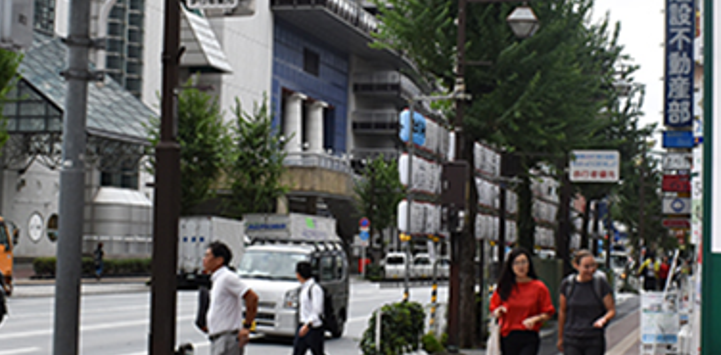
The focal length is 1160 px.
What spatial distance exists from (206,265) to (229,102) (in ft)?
178

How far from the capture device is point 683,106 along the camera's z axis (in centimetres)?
1936

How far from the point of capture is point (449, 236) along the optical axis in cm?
2124

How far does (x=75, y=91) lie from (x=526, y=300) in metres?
4.63

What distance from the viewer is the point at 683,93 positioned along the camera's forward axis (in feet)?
63.7

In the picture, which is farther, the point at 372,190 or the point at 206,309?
the point at 372,190

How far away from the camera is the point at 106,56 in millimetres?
55896

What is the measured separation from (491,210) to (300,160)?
43994 mm

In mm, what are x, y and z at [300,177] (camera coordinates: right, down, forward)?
(-3507, -4, 67406)

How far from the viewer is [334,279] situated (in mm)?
24980

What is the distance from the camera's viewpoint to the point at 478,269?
26.1 metres

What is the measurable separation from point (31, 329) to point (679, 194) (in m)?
14.9

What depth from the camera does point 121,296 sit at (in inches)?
1493

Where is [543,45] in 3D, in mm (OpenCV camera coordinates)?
(3538, -2557, 22370)

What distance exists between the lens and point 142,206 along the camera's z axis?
57.5 m

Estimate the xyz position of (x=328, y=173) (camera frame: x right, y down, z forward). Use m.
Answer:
(-1.87, -0.23, 68.71)

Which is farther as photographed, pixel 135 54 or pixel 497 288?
pixel 135 54

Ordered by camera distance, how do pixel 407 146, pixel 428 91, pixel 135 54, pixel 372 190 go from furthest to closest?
pixel 372 190 → pixel 135 54 → pixel 428 91 → pixel 407 146

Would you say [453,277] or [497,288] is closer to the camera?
[497,288]

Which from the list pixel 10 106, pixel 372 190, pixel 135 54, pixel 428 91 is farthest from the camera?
pixel 372 190

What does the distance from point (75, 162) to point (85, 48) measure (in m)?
0.83

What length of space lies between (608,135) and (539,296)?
28899 millimetres

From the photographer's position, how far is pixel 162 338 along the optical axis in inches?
348
